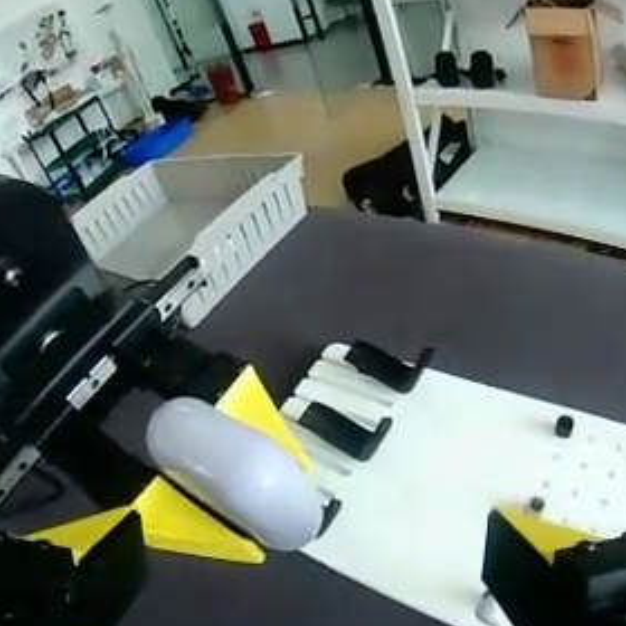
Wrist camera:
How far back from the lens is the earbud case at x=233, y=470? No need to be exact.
11 centimeters
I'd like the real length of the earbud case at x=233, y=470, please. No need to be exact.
5 centimeters
